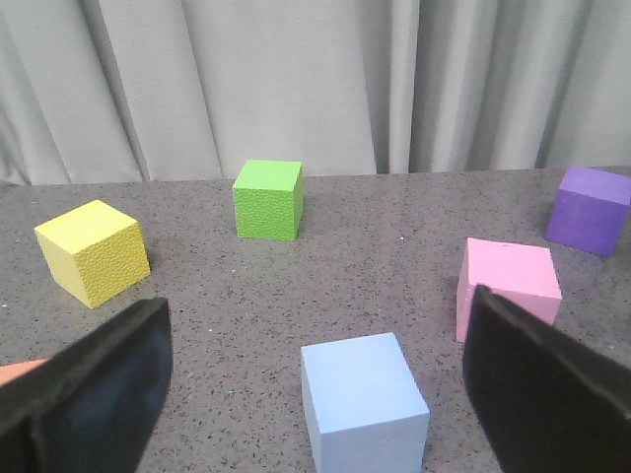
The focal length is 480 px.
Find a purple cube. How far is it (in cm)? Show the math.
Pixel: (593, 204)
Edges: (580, 248), (602, 171)
Size in the image = sqrt((602 - 580)^2 + (248 - 171)^2) = 80 px
Physical size: about 7.9 cm
Distance from the camera = focal length * physical size / size in the image = 480 * 7.9 / 80 = 47.4 cm
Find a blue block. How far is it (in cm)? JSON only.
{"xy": [367, 413], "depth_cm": 26.3}
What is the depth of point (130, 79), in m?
0.521
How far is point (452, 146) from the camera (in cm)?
62.0
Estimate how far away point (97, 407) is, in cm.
7.4
